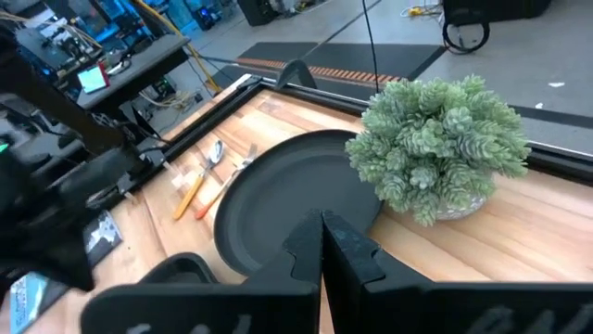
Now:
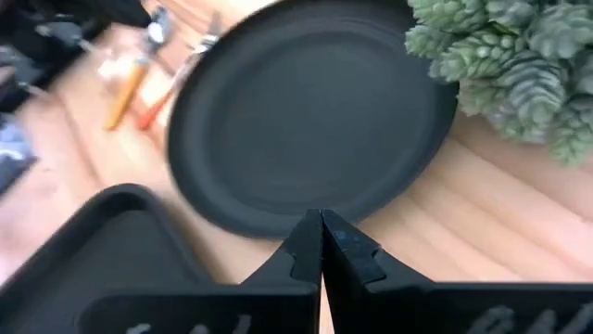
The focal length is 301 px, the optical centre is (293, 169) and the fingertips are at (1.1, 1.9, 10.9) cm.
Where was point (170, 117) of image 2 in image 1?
[218, 210]
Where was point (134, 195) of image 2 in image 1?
[190, 259]
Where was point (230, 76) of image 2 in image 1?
[258, 183]
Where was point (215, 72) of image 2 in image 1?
[249, 180]
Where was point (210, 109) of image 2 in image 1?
[244, 204]
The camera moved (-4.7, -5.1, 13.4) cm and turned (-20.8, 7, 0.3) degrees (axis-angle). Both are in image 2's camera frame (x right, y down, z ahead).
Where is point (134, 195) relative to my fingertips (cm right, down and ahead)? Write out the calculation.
Same point in image 1: (190, 259)
Lens distortion: small
Corrected for the turn = (190, 259) rotated by (20.8, -7, -0.3) degrees = (152, 149)
Disparity in y = 149 - 195 = -46 px
Pixels from centre = 149 - 169 = -20 px
Depth = (focal length * move down - pixels from centre * move ahead) / disparity = (301 * (-5.1) - (-20) * 13.4) / (-46) = (-1535.1 - (-268)) / (-46) = -1267.1 / (-46) = 27.5 cm
Right of the camera = (x - centre x) * depth / focal length = (134 - 293) * 27.5 / 301 = -14.5 cm
Down from the camera = (y - centre y) * depth / focal length = (195 - 169) * 27.5 / 301 = 2.4 cm
From the fingertips = (right, down, depth) - fingertips = (-14.5, 2.4, 27.5) - (1.1, 1.9, 10.9) = (-15.6, 0.5, 16.6) cm
Would closing now pinch that exact spot? no
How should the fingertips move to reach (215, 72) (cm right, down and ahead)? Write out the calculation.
Same point in image 1: (249, 180)
Lens distortion: small
Corrected for the turn = (249, 180) rotated by (20.8, -7, -0.3) degrees = (206, 66)
Disparity in x = 206 - 215 = -9 px, too small to triangulate
Depth: about 32.1 cm
Right of the camera = (x - centre x) * depth / focal length = (215 - 293) * 32.1 / 301 = -8.3 cm
Down from the camera = (y - centre y) * depth / focal length = (72 - 169) * 32.1 / 301 = -10.3 cm
From the fingertips = (right, down, depth) - fingertips = (-8.3, -10.3, 32.1) - (1.1, 1.9, 10.9) = (-9.4, -12.2, 21.2) cm
Would closing now pinch that exact spot? no
